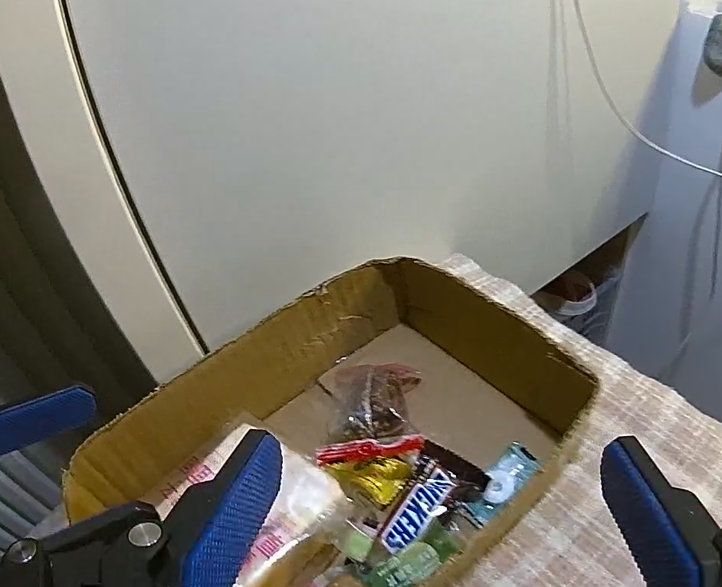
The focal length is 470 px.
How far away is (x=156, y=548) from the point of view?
70mm

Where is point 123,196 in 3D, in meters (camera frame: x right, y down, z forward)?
(-0.133, -0.054, 0.235)

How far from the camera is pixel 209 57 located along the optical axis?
223 millimetres

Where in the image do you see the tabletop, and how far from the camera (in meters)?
(702, 442), 0.219 meters

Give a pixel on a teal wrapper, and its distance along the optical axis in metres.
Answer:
(507, 477), 0.221 metres

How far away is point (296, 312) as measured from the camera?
29.0 centimetres

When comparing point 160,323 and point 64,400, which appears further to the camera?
point 160,323

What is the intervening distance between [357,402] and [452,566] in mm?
107

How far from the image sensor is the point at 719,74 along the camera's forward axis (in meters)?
0.408

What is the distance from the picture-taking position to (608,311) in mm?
766

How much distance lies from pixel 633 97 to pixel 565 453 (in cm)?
45.0

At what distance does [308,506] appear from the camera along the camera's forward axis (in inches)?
8.39

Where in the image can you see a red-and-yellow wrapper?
(370, 468)

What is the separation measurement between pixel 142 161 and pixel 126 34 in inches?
2.78

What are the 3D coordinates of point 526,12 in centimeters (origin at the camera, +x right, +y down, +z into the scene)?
(12.3, -22.9, 31.4)

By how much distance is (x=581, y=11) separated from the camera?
341 millimetres

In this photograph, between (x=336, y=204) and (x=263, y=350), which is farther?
(x=336, y=204)

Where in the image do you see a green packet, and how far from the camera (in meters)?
(411,565), 0.190 meters

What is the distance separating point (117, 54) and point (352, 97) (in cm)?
15.0

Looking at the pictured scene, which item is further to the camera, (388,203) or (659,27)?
(659,27)

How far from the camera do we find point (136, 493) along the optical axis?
0.254 meters
